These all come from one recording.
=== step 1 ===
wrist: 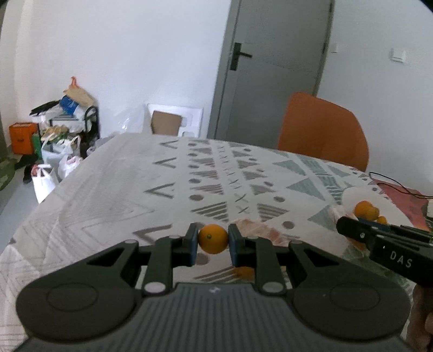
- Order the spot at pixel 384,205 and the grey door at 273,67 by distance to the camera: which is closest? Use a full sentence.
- Between the spot at pixel 384,205 and the grey door at 273,67, the one that comes first in depth is the spot at pixel 384,205.
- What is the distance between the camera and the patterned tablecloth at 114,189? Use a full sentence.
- The patterned tablecloth at 114,189 has a depth from the camera of 0.3 m.
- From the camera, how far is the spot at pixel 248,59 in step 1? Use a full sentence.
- Seen from the camera, the spot at pixel 248,59 in step 1 lies at a depth of 1.4 m.
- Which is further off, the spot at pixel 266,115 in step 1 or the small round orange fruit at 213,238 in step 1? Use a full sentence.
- Between the spot at pixel 266,115 in step 1 and the small round orange fruit at 213,238 in step 1, the object deeper in the scene is the spot at pixel 266,115 in step 1.
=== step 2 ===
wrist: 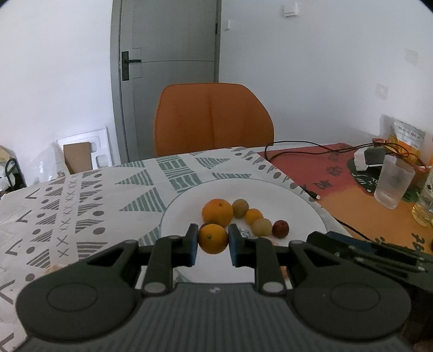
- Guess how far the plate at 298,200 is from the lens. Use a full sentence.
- Relative to the camera, the plate at 298,200 sits at a depth of 0.3 m.
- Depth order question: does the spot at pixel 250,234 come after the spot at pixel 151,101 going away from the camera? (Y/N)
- N.
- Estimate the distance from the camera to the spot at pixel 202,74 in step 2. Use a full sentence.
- The distance from the camera to the spot at pixel 202,74 in step 2 is 1.5 m.
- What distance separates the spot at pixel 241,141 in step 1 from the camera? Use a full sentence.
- The camera depth at the spot at pixel 241,141 in step 1 is 1.8 m.
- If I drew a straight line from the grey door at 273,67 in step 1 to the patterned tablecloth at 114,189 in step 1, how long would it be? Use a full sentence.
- The grey door at 273,67 in step 1 and the patterned tablecloth at 114,189 in step 1 sit about 1.6 m from each other.
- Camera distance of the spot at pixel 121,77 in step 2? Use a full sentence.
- The camera depth at the spot at pixel 121,77 in step 2 is 1.3 m.
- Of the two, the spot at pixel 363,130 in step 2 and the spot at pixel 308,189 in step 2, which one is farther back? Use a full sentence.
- Of the pair the spot at pixel 363,130 in step 2 and the spot at pixel 308,189 in step 2, the one farther out is the spot at pixel 363,130 in step 2.
